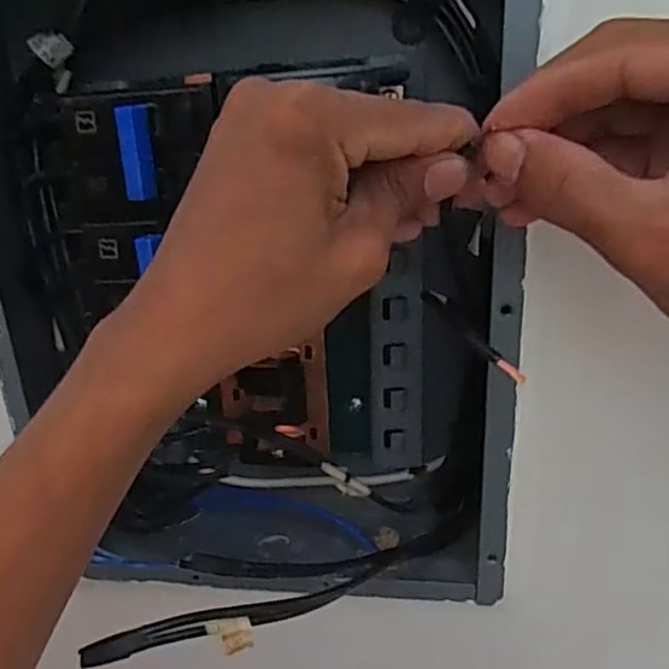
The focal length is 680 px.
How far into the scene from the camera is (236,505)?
0.40 metres

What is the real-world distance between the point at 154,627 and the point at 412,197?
0.596 ft

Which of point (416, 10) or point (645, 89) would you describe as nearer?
point (645, 89)

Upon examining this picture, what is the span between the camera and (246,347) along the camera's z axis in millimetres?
216

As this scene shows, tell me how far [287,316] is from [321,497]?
21.1 cm

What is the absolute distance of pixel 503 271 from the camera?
28.9 cm

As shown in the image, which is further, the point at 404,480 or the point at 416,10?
the point at 404,480

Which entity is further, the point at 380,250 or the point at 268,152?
the point at 380,250

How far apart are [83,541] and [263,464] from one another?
18.7 cm

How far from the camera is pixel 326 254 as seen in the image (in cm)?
21.3

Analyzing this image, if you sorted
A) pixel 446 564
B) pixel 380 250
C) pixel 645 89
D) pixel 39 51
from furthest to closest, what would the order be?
pixel 446 564 > pixel 39 51 > pixel 380 250 > pixel 645 89

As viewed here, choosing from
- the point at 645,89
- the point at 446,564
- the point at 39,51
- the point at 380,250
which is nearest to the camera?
the point at 645,89

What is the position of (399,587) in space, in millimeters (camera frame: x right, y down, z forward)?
(34, 133, 349)

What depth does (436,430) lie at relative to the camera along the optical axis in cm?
38.0

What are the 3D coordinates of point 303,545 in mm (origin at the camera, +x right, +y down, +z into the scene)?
(-19, 125, 392)

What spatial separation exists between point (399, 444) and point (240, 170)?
0.726 feet

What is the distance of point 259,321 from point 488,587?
0.663ft

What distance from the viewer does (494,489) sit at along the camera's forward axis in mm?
315

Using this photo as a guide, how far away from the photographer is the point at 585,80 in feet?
0.68

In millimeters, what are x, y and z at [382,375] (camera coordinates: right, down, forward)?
(26, 23, 372)

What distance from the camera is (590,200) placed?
203 millimetres

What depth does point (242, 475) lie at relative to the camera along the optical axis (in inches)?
15.70
